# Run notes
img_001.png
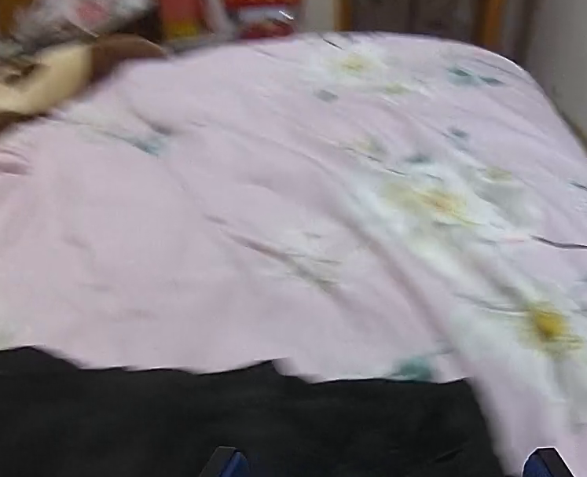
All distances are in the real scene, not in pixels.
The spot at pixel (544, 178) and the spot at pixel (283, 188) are 29.6 cm apart.
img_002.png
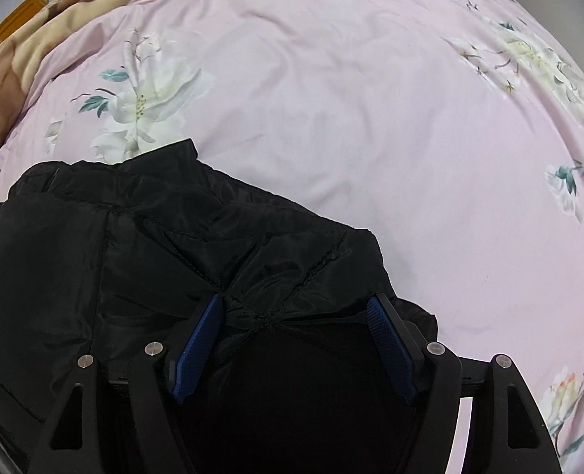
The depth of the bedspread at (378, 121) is 16.9 cm.
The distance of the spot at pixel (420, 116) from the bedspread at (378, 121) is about 3.7 cm.
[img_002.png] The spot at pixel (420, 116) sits 16.6 cm from the camera.
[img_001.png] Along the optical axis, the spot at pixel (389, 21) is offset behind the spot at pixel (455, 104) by 207.6 cm.
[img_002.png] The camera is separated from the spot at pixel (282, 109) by 17.9 cm.
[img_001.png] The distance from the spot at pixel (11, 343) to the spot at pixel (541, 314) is 49.2 cm.
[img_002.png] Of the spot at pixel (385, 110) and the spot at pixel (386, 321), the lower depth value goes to the spot at pixel (386, 321).
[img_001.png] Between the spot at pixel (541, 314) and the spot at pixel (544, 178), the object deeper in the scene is the spot at pixel (544, 178).
